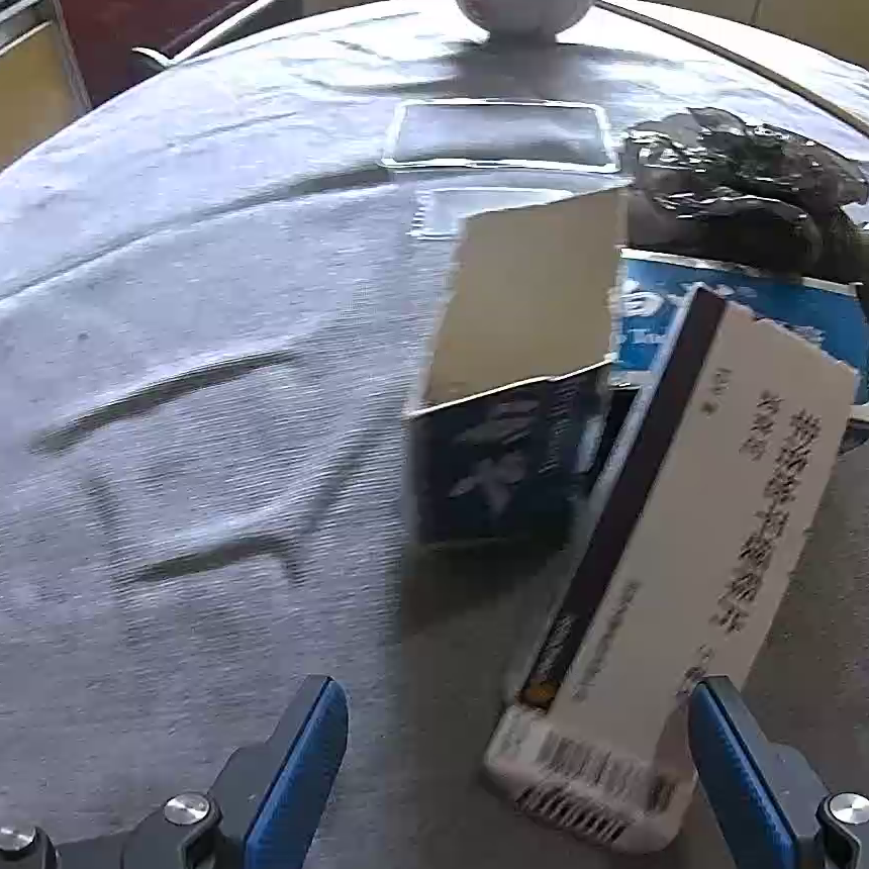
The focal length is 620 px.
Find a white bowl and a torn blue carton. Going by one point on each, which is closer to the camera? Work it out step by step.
White bowl: at (522, 0), depth: about 31.0 cm
Torn blue carton: at (515, 429), depth: about 11.3 cm
Depths: 11.3 < 31.0
Closer: torn blue carton
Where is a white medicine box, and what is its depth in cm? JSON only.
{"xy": [677, 581], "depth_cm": 12.5}
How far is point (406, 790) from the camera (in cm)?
13.2
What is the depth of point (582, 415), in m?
0.118
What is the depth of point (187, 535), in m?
0.159
